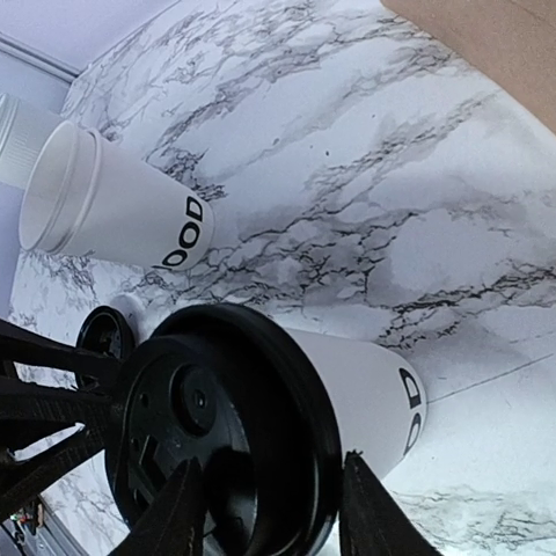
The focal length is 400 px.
Gripper needs to go left or right to reach the black lid at (221, 390)?
From what I can see, left.
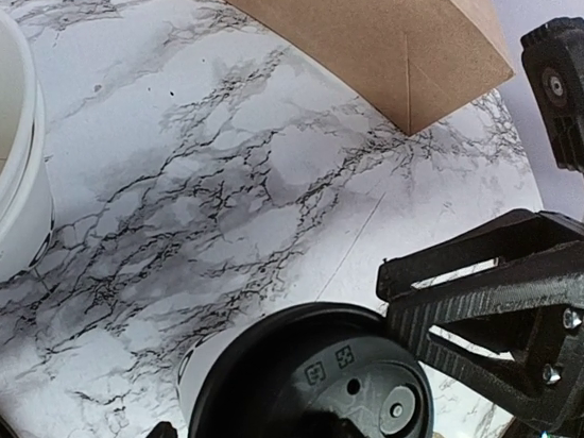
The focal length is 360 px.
Gripper needs to go left or right to reach the black lid at (313, 363)?
From what I can see, right.
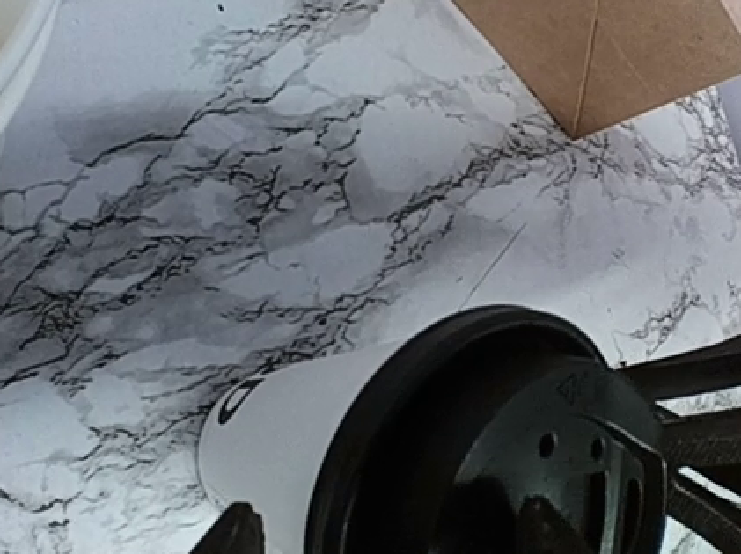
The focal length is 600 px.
Gripper needs to go left or right to reach the black lid at (498, 410)?
From what I can see, right.
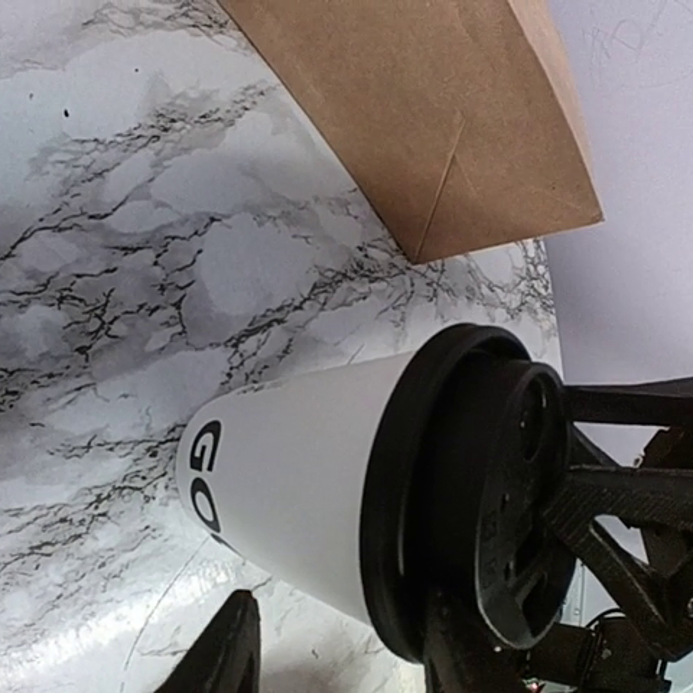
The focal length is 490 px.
Gripper needs to go left or right to reach the brown bag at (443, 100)?
From what I can see, right.
